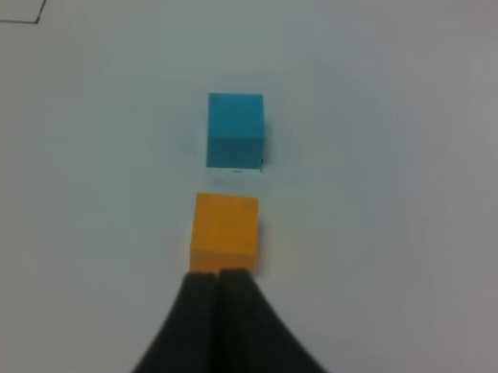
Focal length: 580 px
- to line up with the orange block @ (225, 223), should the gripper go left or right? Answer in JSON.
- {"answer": "right"}
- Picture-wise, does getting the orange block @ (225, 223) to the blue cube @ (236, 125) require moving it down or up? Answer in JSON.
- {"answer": "up"}
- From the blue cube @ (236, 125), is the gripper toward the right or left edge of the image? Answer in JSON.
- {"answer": "left"}
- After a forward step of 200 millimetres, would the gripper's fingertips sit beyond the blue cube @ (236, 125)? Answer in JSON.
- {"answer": false}
